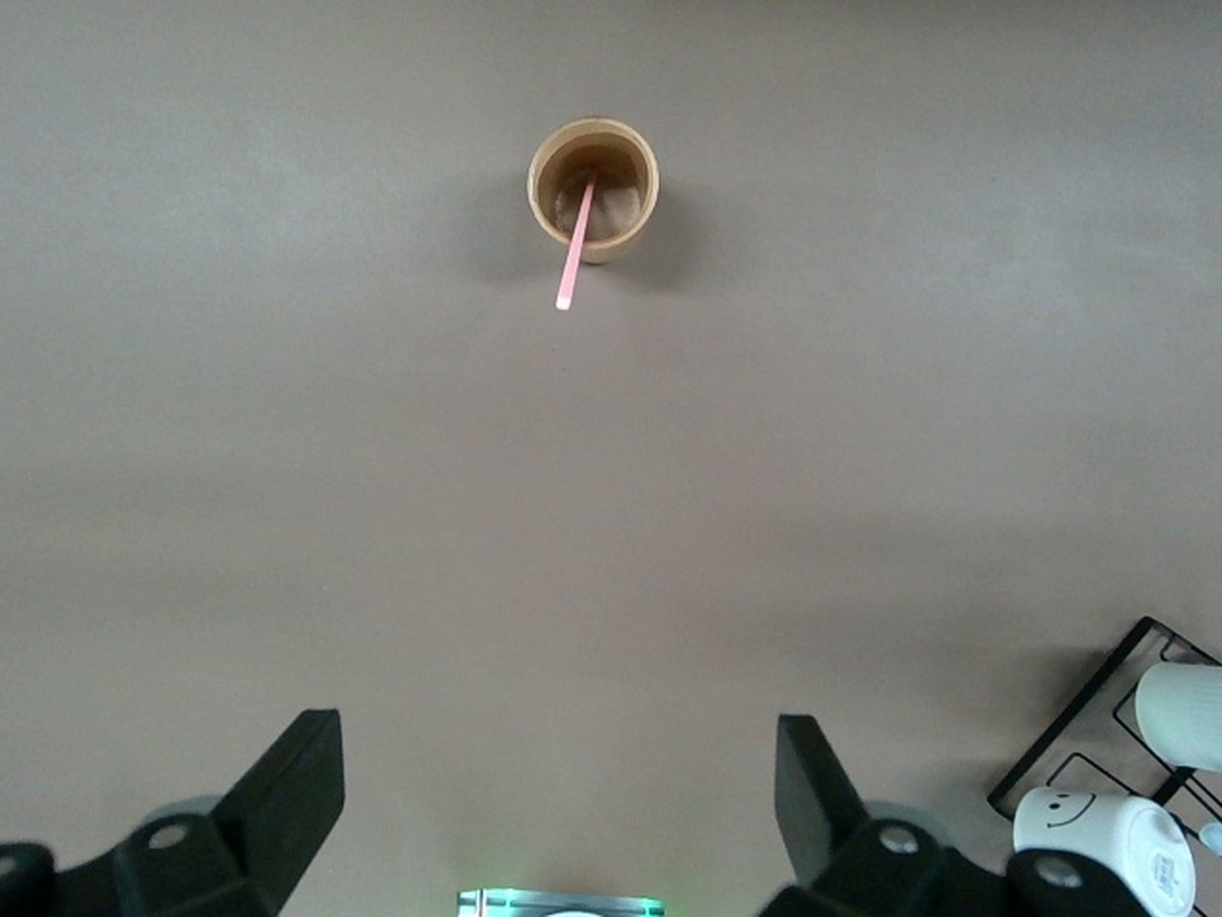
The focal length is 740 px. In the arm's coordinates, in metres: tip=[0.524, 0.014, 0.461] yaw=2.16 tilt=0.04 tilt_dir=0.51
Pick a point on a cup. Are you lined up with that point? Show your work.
Cup: pixel (604, 148)
Where the gripper would land: (599, 447)
Gap right in the image ≈ 0.009 m
Gap up in the image ≈ 0.217 m
Image right, in the arm's axes = (cos(yaw), sin(yaw)) = (cos(2.16), sin(2.16)) = (-0.556, 0.831)
Image up, in the arm's axes = (-sin(yaw), cos(yaw)) = (-0.831, -0.556)
Move = gap right × image right + gap up × image up = 0.009 × (-0.556, 0.831) + 0.217 × (-0.831, -0.556) = (-0.185, -0.113) m
Target = tip + move = (0.524, 0.014) + (-0.185, -0.113) = (0.339, -0.099) m
Distance to move = √((-0.185)² + (-0.113)²) = 0.217 m
Lined up (within 0.02 m)? 0.217 ≥ 0.02, so no
